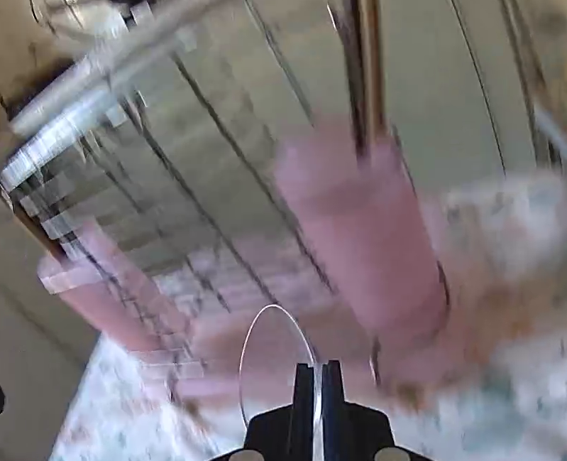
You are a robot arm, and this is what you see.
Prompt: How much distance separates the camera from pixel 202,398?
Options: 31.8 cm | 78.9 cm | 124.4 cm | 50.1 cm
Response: 31.8 cm

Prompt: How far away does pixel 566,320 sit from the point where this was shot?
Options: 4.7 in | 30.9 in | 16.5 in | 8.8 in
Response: 8.8 in

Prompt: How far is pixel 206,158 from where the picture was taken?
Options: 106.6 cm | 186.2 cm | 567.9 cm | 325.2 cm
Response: 106.6 cm

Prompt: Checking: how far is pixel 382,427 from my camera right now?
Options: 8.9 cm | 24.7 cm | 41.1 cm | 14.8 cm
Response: 8.9 cm

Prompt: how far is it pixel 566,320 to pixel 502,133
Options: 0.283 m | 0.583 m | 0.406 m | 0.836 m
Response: 0.836 m

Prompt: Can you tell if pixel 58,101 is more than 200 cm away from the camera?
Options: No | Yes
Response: No

